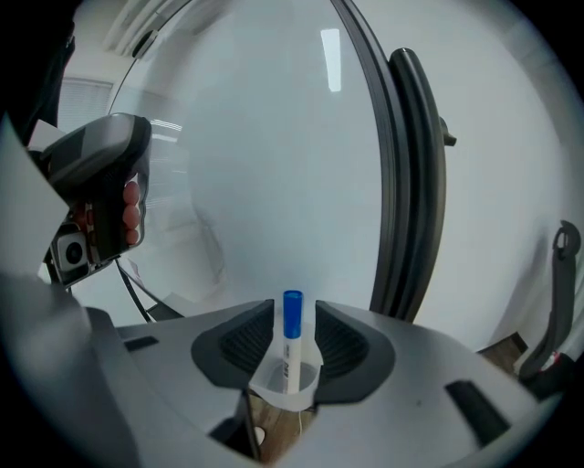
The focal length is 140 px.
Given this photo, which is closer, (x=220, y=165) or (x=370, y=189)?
(x=370, y=189)

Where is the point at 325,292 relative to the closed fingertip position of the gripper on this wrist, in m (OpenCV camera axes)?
(0.034, -0.002, 0.005)

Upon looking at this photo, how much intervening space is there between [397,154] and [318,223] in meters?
0.075

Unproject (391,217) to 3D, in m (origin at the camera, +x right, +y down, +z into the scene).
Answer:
(0.070, -0.011, 0.085)

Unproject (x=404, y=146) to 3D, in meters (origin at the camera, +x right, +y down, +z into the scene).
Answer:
(0.078, -0.060, 0.071)

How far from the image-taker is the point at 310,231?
10.1cm

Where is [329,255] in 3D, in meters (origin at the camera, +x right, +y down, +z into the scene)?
(0.028, 0.017, 0.102)

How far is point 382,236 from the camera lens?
9.0 centimetres

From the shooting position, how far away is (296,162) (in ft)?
0.299

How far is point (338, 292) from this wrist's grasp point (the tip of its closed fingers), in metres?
0.045

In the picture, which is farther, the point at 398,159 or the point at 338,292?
the point at 338,292

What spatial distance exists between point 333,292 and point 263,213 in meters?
0.088

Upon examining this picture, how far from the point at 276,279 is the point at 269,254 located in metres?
0.024

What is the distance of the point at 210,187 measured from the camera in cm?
11.3

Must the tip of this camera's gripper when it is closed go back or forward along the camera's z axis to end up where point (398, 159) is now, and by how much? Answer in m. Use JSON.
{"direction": "back", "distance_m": 0.032}

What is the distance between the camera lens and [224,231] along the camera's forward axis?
0.121 meters

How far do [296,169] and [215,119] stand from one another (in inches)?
3.78

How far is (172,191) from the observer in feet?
0.412

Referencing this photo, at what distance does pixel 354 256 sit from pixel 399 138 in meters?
0.092

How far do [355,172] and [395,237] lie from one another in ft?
0.181

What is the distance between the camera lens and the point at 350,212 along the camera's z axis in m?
0.091

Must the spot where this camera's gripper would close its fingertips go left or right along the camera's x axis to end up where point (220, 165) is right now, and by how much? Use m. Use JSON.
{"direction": "left", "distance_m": 0.058}

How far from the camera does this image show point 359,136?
7.6cm

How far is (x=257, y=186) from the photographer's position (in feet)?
0.336
